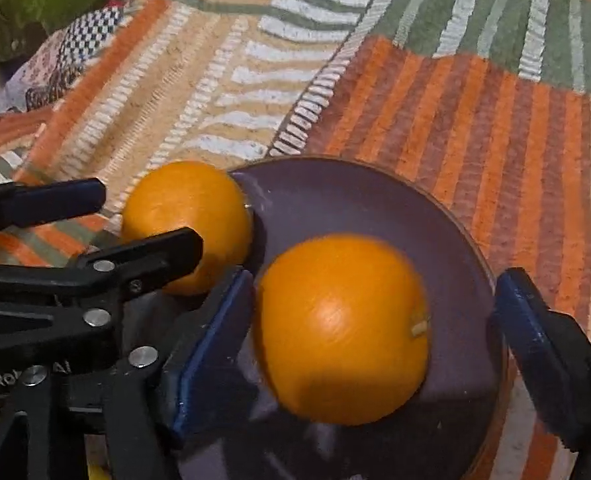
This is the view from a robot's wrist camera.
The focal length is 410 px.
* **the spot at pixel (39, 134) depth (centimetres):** 25.4
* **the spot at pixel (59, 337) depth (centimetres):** 8.7
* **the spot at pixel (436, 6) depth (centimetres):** 26.0
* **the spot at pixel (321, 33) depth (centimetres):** 28.7
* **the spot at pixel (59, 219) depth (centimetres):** 17.9
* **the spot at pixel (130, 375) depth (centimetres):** 7.6
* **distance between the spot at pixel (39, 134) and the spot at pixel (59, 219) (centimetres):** 12.4
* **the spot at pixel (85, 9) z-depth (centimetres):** 117.1
